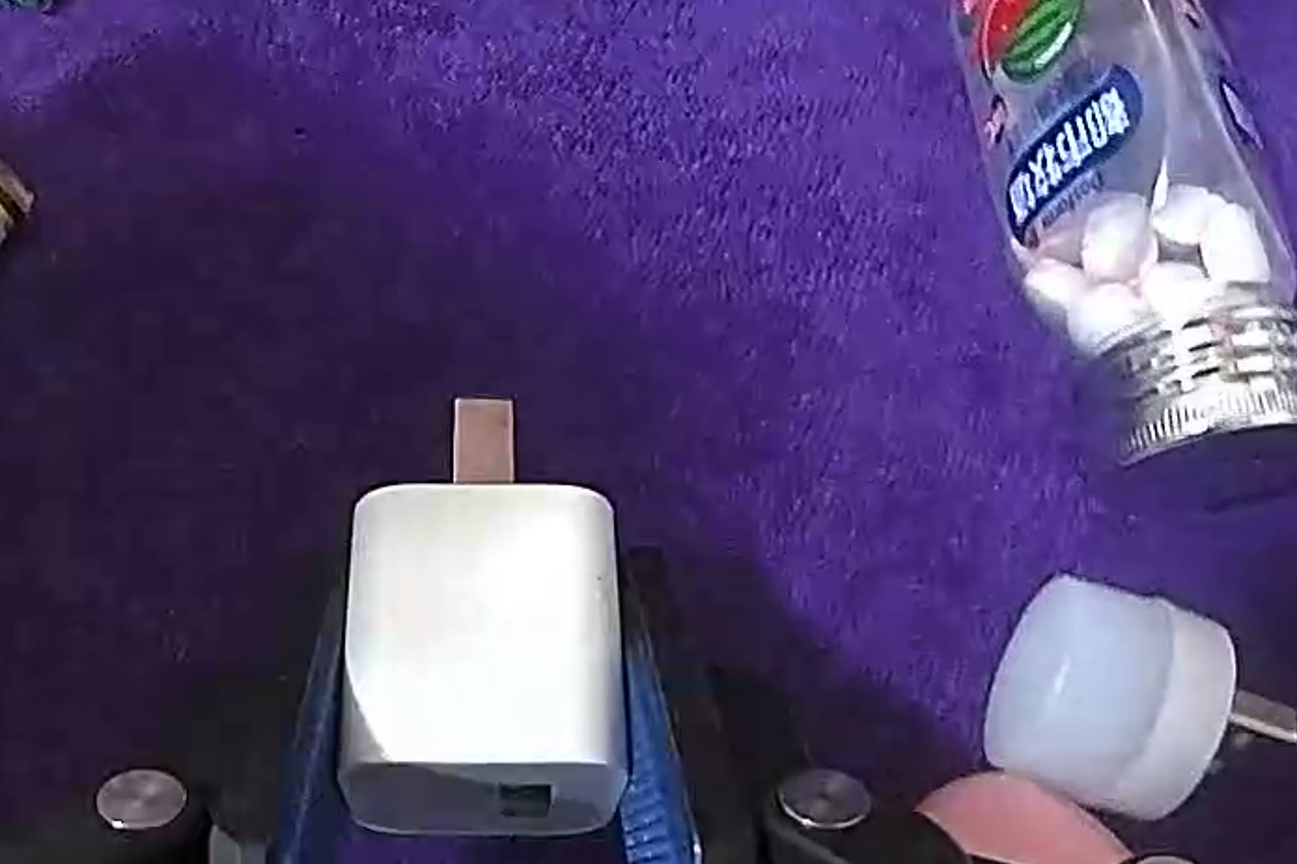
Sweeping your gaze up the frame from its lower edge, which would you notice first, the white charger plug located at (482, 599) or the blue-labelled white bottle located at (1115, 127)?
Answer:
the white charger plug
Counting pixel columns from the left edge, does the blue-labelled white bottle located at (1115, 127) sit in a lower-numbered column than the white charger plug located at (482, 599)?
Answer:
no
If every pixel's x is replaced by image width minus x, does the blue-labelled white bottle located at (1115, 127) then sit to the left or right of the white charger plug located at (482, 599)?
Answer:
left
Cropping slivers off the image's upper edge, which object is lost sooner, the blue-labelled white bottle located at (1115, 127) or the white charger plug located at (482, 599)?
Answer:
the blue-labelled white bottle
